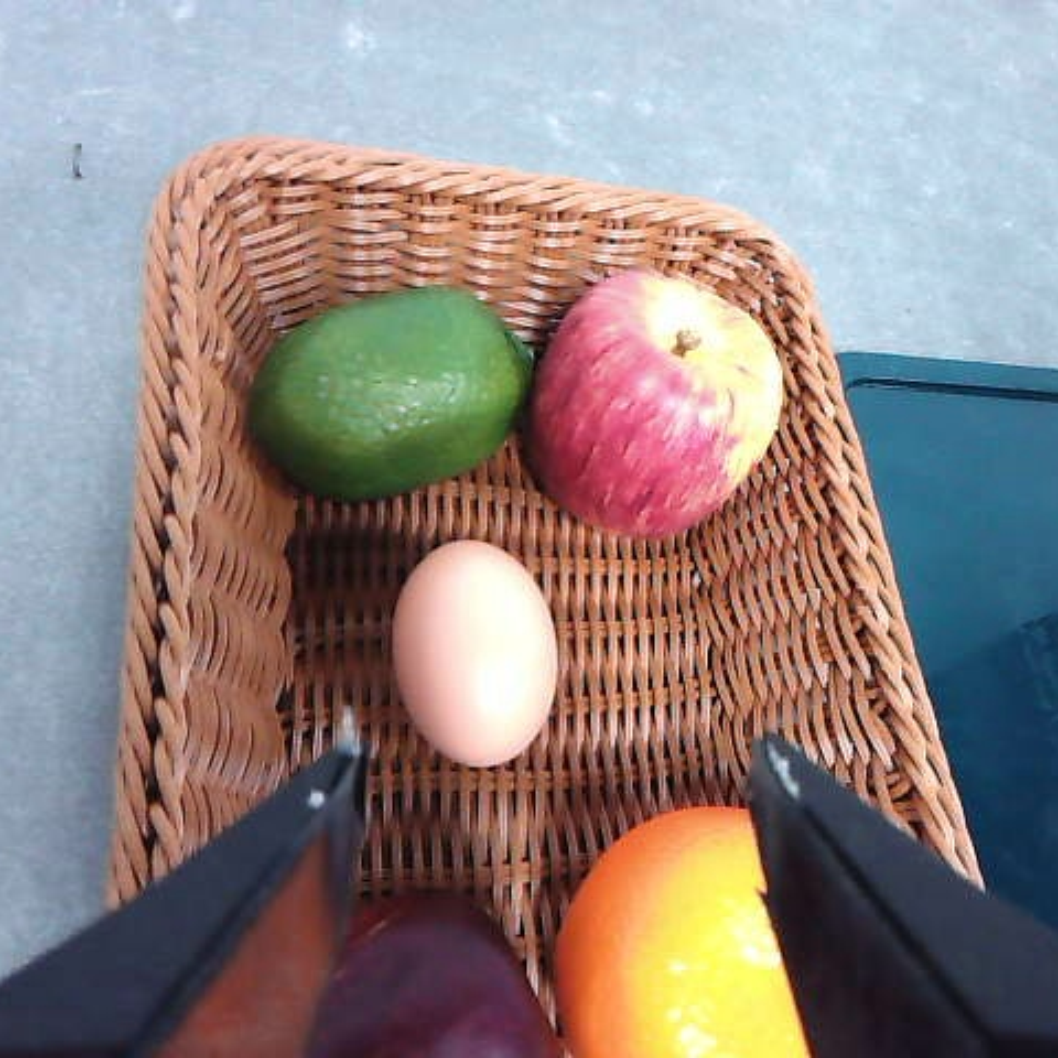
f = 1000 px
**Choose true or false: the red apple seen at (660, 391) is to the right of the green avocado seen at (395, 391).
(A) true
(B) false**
(A) true

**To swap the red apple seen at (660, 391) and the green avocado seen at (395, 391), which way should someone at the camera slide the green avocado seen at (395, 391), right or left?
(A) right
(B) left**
(A) right

